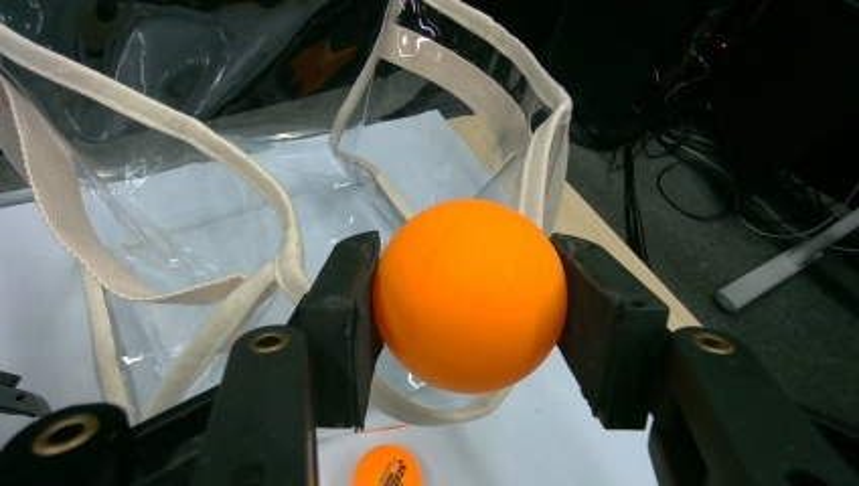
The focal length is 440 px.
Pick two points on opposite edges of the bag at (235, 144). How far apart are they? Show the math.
Physical size ≈ 24.7 cm
Opposite edges: (47, 223), (505, 33)
Size in pixels = √((505 - 47)² + (223 - 33)²) = 496 px
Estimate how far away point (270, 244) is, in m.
0.362
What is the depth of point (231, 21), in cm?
25.3
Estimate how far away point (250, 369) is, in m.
0.061
